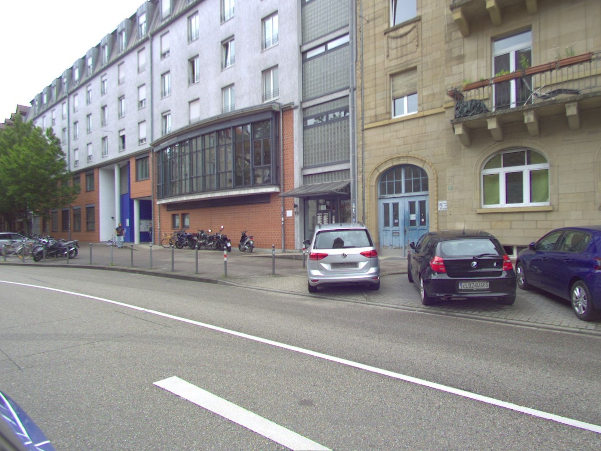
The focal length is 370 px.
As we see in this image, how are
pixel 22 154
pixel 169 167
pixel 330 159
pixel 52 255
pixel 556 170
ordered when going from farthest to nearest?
pixel 22 154, pixel 169 167, pixel 52 255, pixel 330 159, pixel 556 170

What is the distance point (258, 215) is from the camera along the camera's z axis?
2041cm

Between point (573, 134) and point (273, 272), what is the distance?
9841 millimetres

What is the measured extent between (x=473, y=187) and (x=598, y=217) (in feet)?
11.5

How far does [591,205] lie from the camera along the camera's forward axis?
10.4 metres

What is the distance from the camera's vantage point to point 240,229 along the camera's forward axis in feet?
70.2

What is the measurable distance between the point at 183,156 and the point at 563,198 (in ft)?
65.6

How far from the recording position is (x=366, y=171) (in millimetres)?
15814

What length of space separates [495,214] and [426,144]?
3.61 metres

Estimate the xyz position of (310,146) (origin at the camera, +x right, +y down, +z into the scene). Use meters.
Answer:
(0.52, -3.78, 18.43)

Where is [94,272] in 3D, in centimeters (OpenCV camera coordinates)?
(-850, 189, 1568)

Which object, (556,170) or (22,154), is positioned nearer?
(556,170)

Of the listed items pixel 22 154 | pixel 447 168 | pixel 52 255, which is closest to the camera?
pixel 447 168

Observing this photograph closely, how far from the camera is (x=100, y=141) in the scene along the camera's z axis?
34.9 metres

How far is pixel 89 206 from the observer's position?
36.8m

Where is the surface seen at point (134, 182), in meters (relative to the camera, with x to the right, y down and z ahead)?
(-13.29, -3.34, 30.34)

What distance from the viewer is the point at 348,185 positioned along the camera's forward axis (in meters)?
16.6

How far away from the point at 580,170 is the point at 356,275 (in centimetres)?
759

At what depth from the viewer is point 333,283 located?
27.8 ft

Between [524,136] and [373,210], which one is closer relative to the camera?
[524,136]

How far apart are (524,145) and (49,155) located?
35277mm

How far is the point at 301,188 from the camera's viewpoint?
60.2 feet

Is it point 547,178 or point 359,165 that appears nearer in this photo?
point 547,178
